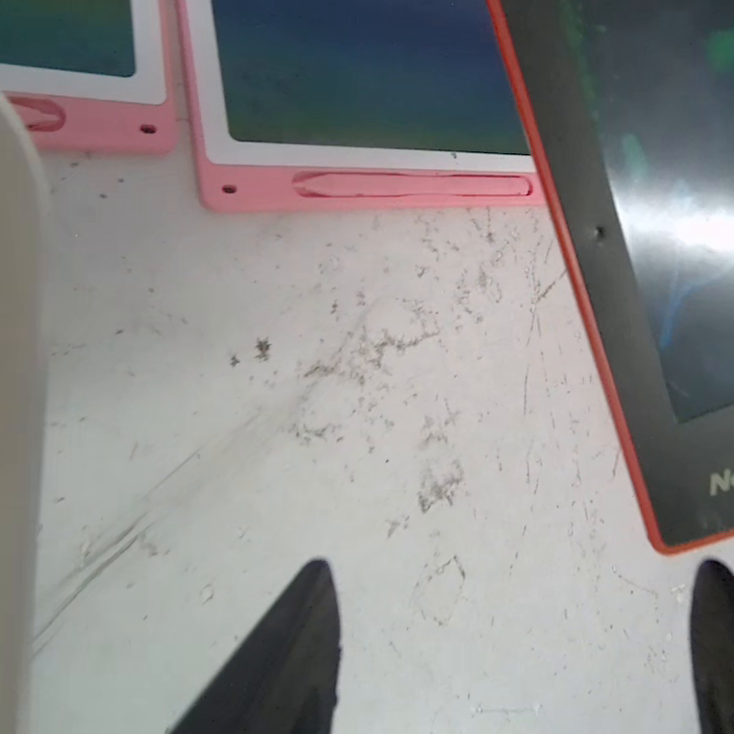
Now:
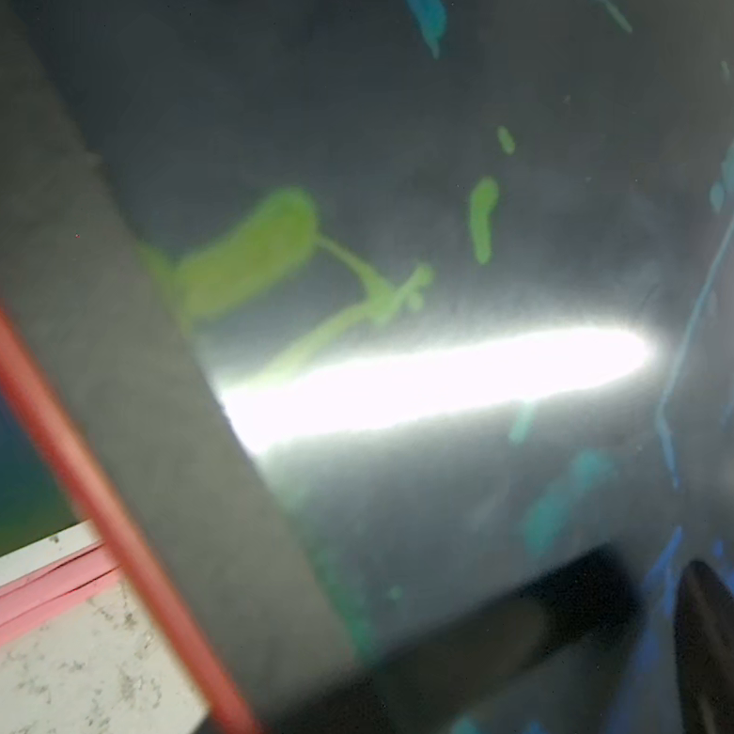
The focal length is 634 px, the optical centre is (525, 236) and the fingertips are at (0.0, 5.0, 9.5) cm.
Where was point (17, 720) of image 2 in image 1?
[419, 259]
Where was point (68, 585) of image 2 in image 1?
[457, 190]
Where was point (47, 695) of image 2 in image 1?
[436, 255]
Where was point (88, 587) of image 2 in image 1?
[468, 199]
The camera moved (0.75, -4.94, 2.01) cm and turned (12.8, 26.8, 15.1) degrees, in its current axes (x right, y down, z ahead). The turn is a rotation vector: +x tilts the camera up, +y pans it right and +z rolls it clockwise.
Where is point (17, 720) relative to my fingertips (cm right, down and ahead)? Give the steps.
Match in image 1: (419, 259)
Lens distortion: small, but non-square pixels can throw off triangulation
Estimated depth ≈ 20.0 cm
Right of the camera ≈ -16.1 cm
Down from the camera ≈ 14.4 cm
From the fingertips = (right, down, depth) - fingertips = (-16.1, 14.4, 20.0) - (0.0, 5.0, 9.5) = (-16.1, 9.4, 10.5) cm
If I closed now, would that point be between the fingertips? no
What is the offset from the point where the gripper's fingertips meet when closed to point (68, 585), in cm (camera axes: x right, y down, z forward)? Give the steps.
Match in image 1: (457, 190)
Lens distortion: small, but non-square pixels can throw off triangulation
Estimated depth ≈ 22.7 cm
Right of the camera ≈ -16.4 cm
Down from the camera ≈ 11.7 cm
From the fingertips = (right, down, depth) - fingertips = (-16.4, 11.7, 22.7) - (0.0, 5.0, 9.5) = (-16.4, 6.7, 13.2) cm
If I closed now, would that point be between the fingertips? no
